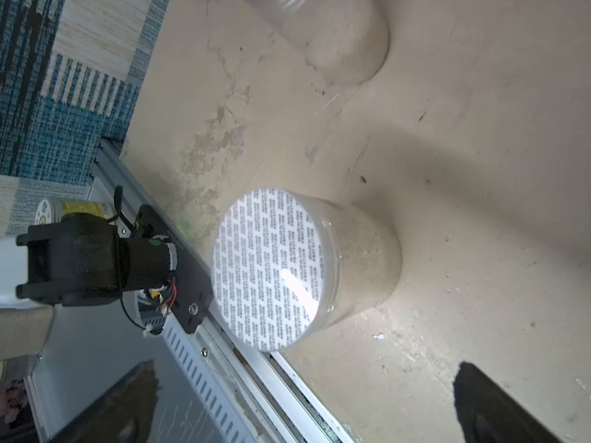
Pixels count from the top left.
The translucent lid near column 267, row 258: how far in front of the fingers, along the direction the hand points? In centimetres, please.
7.5 centimetres or so.
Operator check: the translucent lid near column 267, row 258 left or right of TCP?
From what I can see, left.
